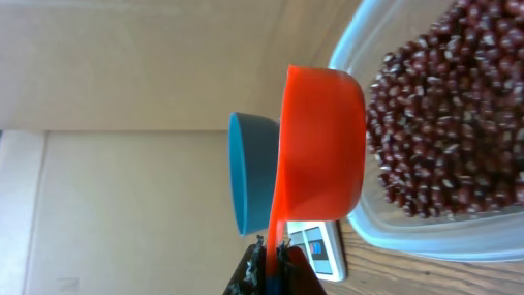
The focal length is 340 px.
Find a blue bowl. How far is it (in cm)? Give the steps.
Pixel: (252, 129)
Opposite edges: (253, 115), (253, 231)
Size in pixels = 231 − 115 = 116 px
Real size ≈ 14.1 cm
Distance from the camera = focal length × real size ÷ size in pixels = 340 × 14.1 ÷ 116 = 41.3 cm
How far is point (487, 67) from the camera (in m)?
0.139
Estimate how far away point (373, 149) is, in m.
0.198
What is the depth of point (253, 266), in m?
0.077
